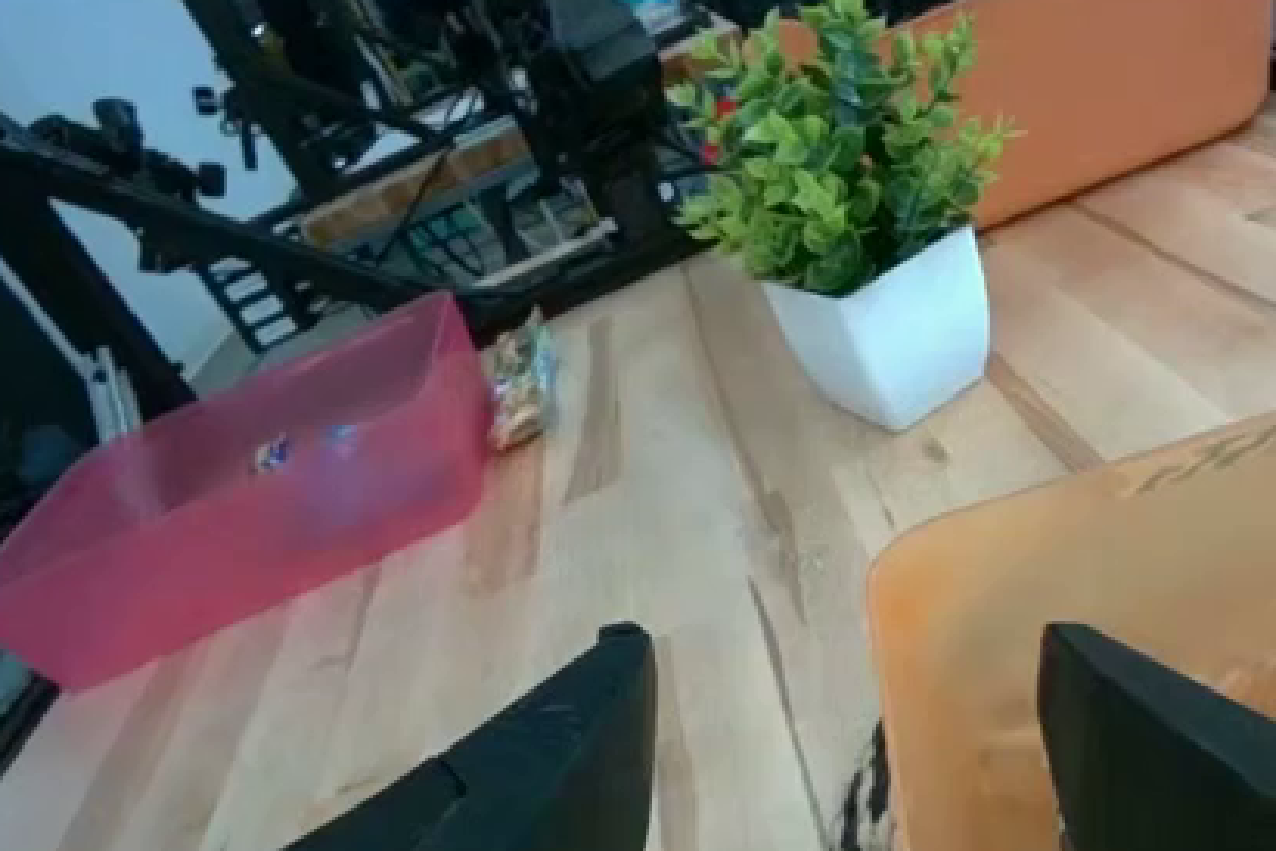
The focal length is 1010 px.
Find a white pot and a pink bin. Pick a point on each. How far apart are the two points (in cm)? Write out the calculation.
White pot: pixel (892, 340), depth ≈ 38.5 cm
Pink bin: pixel (315, 467), depth ≈ 47.1 cm
Gap in the image plane ≈ 26.4 cm
Depth gap = 47.1 - 38.5 = 8.6 cm
Total distance = √(gap in the image plane² + depth gap²) = √(26.4² + 8.6²) = 27.8 cm
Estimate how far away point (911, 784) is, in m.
0.191
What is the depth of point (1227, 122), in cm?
52.5
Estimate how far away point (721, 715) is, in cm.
31.7
